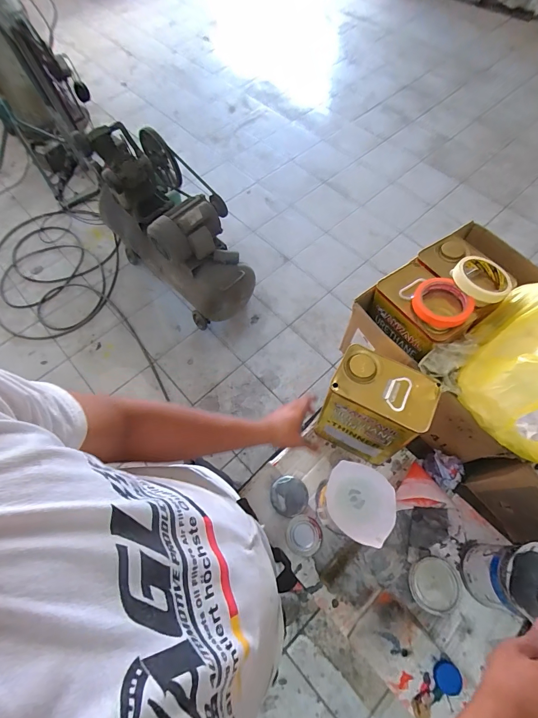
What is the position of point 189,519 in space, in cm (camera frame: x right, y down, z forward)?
(-7.6, 15.4, 33.1)

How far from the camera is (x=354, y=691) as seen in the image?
1.124 metres

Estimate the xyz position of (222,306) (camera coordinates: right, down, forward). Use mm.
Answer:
(-200, -225, 1482)

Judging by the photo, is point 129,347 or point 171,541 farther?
point 129,347

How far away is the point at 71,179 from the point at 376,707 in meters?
2.710

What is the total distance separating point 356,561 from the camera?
26.33 inches

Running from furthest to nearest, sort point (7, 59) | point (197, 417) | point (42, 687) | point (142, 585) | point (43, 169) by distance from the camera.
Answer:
point (43, 169) > point (7, 59) > point (197, 417) > point (142, 585) > point (42, 687)

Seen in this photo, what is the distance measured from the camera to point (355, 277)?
1911 mm

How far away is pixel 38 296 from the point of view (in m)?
1.739

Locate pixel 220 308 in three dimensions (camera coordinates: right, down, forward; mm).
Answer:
(-211, -218, 1490)

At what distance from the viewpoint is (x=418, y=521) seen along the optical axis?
27.73 inches

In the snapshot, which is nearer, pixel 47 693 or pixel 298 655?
pixel 47 693

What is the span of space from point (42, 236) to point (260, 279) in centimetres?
118.0

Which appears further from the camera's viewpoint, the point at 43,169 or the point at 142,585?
the point at 43,169

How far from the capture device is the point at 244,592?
0.342 m

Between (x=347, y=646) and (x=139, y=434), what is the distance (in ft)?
3.938

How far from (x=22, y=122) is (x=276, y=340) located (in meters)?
1.742

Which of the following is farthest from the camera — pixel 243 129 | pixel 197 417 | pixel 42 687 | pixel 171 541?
pixel 243 129

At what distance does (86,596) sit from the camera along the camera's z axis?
210 millimetres

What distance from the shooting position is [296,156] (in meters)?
2.242

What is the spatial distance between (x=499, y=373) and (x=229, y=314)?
1140 millimetres

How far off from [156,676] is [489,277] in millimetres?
757

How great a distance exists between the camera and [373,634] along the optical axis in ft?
2.056
